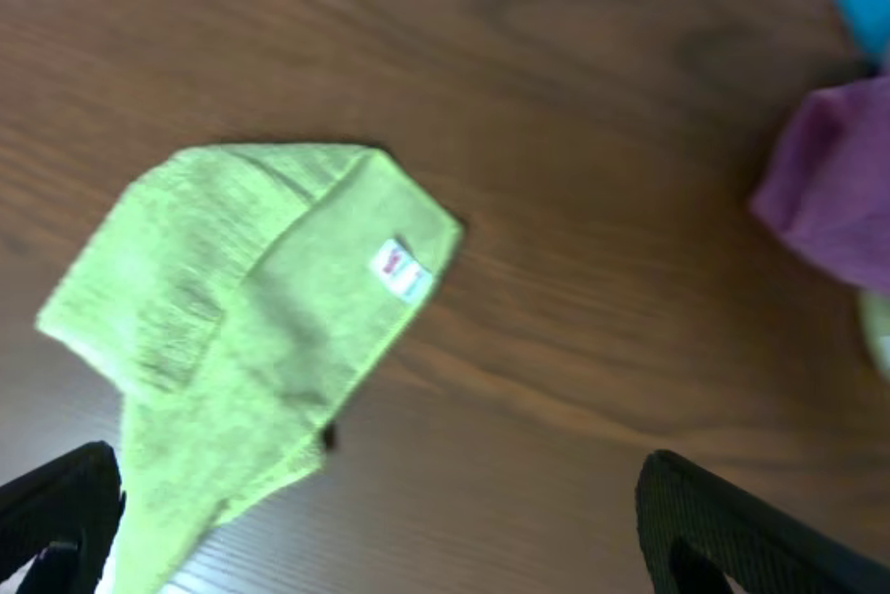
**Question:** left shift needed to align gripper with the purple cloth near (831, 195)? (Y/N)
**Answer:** N

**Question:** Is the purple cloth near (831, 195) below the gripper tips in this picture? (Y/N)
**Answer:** N

